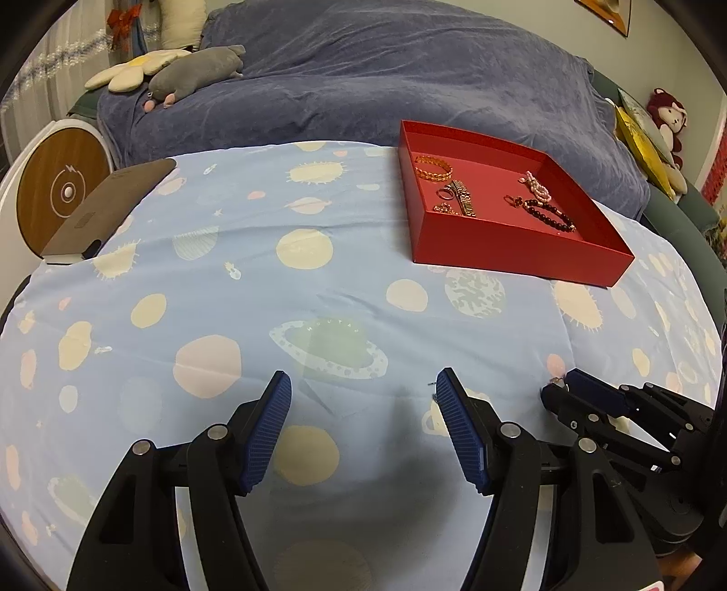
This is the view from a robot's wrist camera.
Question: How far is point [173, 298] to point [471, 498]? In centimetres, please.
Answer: 23.9 cm

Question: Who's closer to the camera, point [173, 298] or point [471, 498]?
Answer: point [471, 498]

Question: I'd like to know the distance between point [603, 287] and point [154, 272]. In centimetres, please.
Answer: 45.1 cm

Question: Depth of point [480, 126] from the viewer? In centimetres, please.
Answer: 65.1 cm

